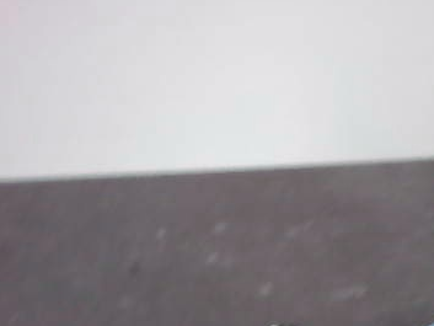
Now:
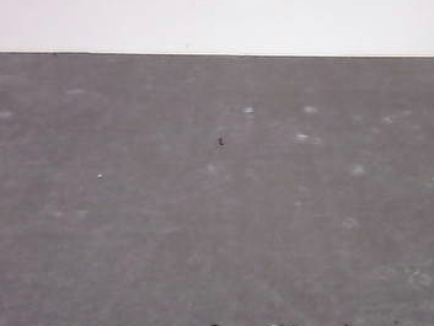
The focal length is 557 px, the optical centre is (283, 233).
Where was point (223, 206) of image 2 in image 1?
out of view
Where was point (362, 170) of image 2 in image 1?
[269, 290]
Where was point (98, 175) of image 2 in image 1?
[11, 321]
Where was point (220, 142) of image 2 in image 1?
[133, 271]
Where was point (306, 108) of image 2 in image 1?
[217, 227]
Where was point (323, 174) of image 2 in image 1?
[233, 297]
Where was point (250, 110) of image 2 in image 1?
[162, 233]
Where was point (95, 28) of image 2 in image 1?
[6, 158]
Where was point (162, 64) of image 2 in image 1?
[76, 189]
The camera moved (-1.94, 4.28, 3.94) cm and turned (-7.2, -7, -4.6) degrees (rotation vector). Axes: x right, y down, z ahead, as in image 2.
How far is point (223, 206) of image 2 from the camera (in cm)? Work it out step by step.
Match in image 1: out of view, so can't triangulate
Depth by eye ≈ 41.5 cm
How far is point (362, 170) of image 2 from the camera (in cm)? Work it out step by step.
Match in image 1: (269, 290)
Lens distortion: small
Without the rotation = (269, 290) rotated by (7.2, 7, 4.6) degrees = (335, 221)
Shift in y = 221 - 170 = 51 px
Pixels from centre = 221 - 233 = -12 px
Depth = (focal length * move down - pixels from centre * move ahead) / shift = (557 * 4.28 - (-12) * 3.94) / 51 = (2383.96 - (-47.28)) / 51 = 2431.24 / 51 = 47.7 cm
